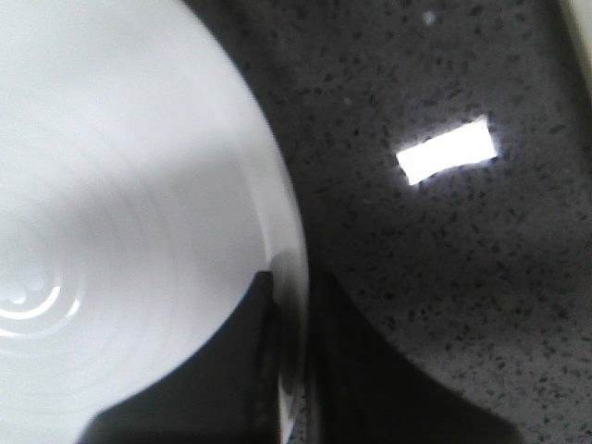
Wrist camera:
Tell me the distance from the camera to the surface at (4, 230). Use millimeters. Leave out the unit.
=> 130
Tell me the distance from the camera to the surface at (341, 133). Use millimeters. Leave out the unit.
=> 112
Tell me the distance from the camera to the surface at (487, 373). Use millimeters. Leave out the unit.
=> 123
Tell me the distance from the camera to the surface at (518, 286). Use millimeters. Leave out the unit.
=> 117
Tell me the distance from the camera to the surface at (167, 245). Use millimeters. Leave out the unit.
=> 127
